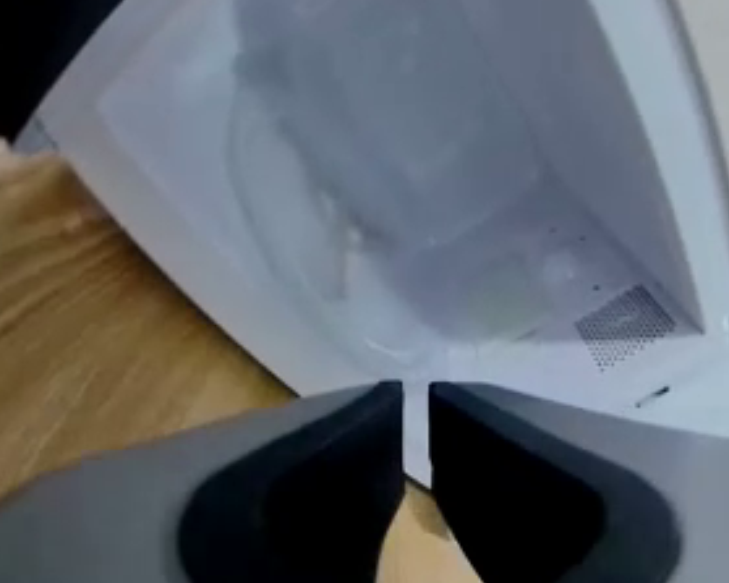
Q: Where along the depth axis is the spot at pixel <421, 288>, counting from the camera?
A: around 37.3 centimetres
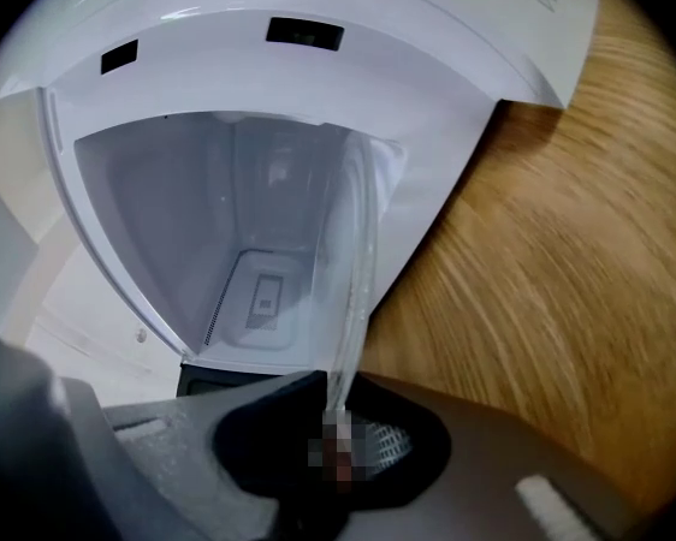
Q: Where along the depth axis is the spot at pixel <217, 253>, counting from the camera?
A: around 27.9 centimetres
